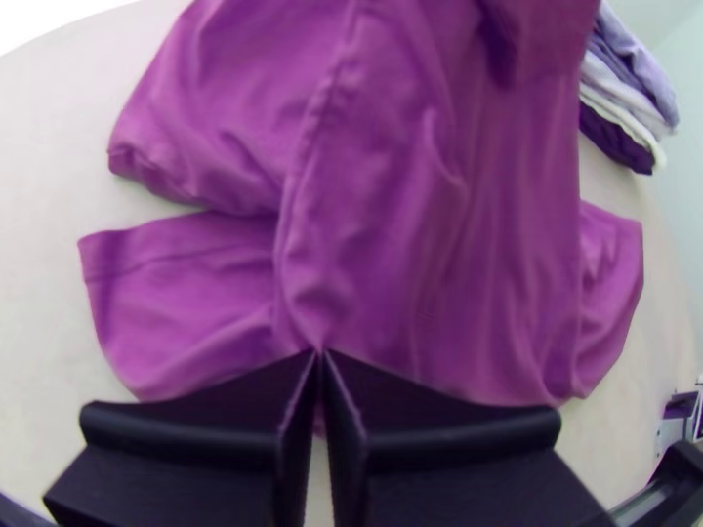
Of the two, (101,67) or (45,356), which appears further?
(101,67)

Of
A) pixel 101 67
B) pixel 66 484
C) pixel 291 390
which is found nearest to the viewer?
pixel 66 484

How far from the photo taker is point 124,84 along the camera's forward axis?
16.8 centimetres

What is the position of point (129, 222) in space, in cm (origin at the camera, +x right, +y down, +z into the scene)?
(-11.5, -2.3, 14.8)

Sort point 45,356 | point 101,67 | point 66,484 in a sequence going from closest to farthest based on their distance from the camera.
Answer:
point 66,484, point 45,356, point 101,67

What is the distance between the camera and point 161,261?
14.6 cm

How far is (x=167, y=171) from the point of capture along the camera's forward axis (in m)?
0.146

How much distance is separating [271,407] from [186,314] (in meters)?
0.104

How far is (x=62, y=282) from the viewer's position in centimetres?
12.6

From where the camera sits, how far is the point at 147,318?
133 millimetres

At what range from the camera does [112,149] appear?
0.145 meters

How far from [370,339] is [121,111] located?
192 mm

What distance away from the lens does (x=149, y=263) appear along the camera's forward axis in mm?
144

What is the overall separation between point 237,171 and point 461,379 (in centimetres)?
15.3

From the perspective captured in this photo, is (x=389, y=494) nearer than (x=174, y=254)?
Yes

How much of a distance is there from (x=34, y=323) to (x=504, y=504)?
20.1cm

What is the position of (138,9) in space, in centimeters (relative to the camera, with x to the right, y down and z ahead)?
(-18.3, -23.4, 19.1)

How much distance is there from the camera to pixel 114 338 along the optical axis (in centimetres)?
12.5

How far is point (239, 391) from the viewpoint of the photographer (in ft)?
0.201

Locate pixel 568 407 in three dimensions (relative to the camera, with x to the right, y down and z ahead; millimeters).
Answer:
(175, 111, 209)

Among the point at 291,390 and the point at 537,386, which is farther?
the point at 537,386

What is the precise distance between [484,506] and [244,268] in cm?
14.5

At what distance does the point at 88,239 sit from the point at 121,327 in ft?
0.156
